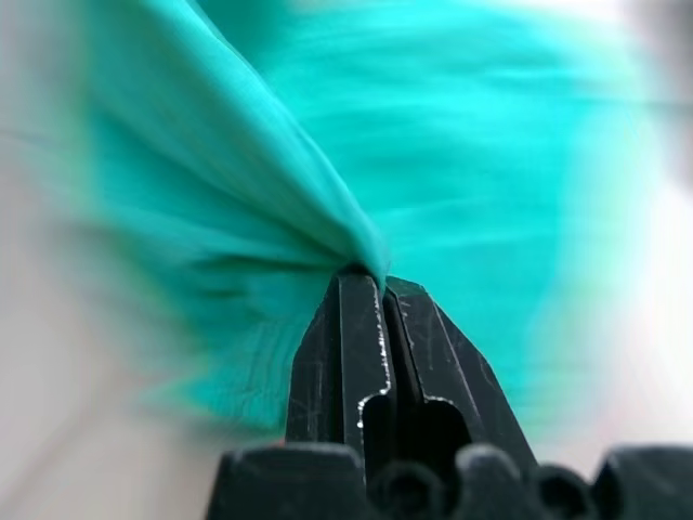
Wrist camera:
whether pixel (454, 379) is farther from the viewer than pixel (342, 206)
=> no
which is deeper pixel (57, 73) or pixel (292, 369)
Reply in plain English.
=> From the camera's viewpoint, the farther of pixel (57, 73) and pixel (292, 369) is pixel (57, 73).
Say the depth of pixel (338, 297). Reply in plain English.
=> The depth of pixel (338, 297) is 7.4 cm.
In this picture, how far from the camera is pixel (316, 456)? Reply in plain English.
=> The distance between the lens and pixel (316, 456) is 4.8 cm.
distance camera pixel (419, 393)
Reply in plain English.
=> Relative to the camera, pixel (419, 393) sits at a depth of 5.9 cm.
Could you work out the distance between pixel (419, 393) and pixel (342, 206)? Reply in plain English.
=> In the real scene, pixel (419, 393) and pixel (342, 206) are separated by 4.1 cm, point to point.
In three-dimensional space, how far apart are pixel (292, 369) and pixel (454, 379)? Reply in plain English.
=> A straight line from pixel (292, 369) to pixel (454, 379) would be 2.3 cm long.
